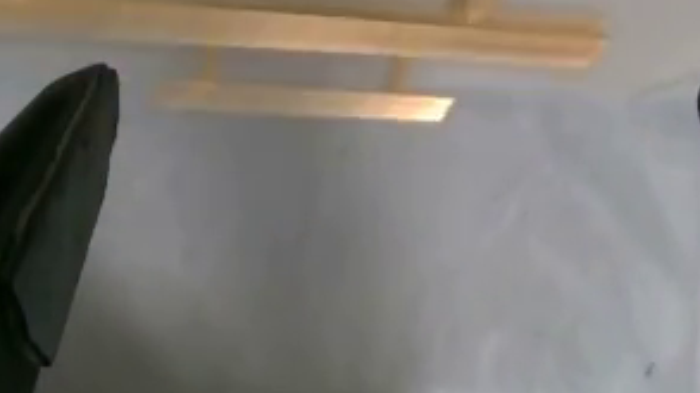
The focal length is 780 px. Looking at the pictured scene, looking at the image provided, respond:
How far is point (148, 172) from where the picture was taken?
1.787ft

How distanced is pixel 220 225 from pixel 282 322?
0.080m

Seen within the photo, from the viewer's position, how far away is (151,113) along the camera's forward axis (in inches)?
21.59

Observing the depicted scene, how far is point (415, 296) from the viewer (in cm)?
54.9

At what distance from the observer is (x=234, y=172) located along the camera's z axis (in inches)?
21.37

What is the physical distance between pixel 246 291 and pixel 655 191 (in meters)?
0.292

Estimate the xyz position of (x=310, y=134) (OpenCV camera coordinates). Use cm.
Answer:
(-2.7, -4.4, 54.3)

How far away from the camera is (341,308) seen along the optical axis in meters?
0.548

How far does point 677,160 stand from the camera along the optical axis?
0.540 meters

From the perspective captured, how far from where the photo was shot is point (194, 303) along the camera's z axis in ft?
1.806

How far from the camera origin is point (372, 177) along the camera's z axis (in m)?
0.540

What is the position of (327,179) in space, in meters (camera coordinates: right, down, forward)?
(-0.015, -0.013, 0.541)

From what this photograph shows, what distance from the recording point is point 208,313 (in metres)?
0.551

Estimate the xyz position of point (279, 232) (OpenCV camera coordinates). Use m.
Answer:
(-0.048, 0.023, 0.543)
